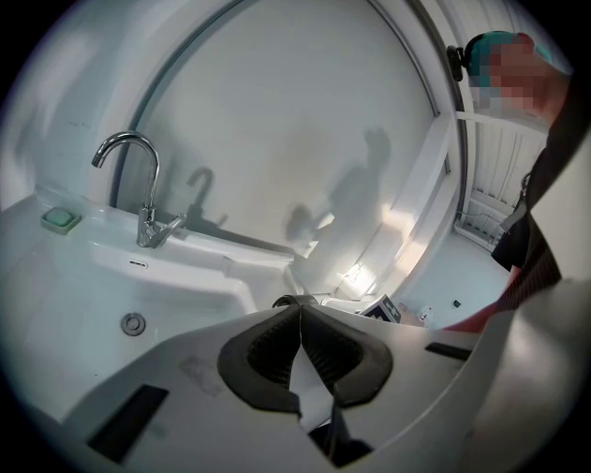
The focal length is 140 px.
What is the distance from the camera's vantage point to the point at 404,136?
0.736m

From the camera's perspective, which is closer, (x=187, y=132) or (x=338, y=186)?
(x=187, y=132)

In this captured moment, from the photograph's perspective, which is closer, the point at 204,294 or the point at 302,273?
the point at 204,294

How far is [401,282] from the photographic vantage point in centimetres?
161.1

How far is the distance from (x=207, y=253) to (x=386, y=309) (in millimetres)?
464

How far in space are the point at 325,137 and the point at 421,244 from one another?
75.73 inches

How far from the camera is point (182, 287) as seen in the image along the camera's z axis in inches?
11.89

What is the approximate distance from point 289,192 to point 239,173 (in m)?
0.221

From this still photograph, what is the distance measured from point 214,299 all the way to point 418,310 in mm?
3729

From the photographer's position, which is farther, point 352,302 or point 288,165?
point 352,302

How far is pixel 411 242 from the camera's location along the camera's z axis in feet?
5.267

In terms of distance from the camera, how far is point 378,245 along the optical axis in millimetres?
1087

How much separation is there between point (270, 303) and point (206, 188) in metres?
0.435

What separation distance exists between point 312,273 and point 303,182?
1.985 ft

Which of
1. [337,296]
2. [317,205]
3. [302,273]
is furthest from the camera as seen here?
[337,296]

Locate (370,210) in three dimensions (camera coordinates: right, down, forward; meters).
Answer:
(0.525, -0.184, 0.916)

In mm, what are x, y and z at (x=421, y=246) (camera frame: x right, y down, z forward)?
(1688, 139, 1519)

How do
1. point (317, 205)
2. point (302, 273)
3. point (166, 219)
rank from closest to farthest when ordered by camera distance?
1. point (166, 219)
2. point (317, 205)
3. point (302, 273)

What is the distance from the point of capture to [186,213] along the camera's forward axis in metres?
0.437

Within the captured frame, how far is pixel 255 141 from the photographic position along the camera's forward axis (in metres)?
0.436

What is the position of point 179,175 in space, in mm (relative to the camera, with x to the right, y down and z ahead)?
(-387, -203, 371)

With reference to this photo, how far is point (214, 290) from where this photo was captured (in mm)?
351

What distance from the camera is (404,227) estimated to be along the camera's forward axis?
971 millimetres
